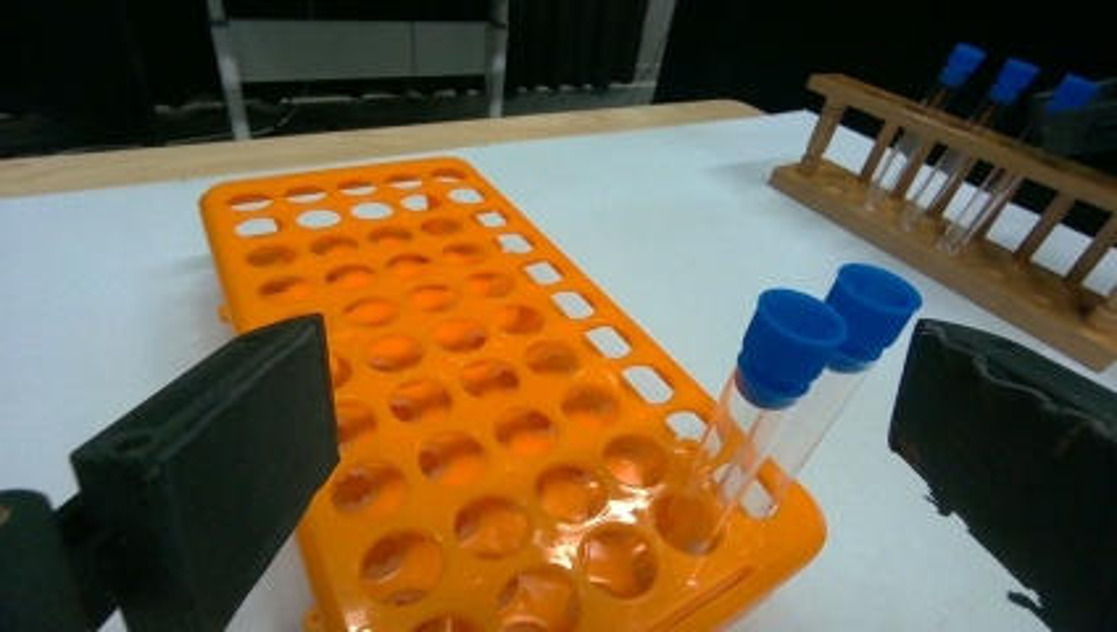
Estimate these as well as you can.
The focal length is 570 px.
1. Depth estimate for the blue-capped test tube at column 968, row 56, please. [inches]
Close to 13.2in.
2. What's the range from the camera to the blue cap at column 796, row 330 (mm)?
That's 106mm.
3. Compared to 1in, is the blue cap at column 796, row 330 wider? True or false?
false
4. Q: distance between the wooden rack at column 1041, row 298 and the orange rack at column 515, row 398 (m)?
About 0.352m apart.
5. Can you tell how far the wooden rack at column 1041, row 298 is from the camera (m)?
0.343m or so.
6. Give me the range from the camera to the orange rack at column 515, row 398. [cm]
Roughly 17.2cm.
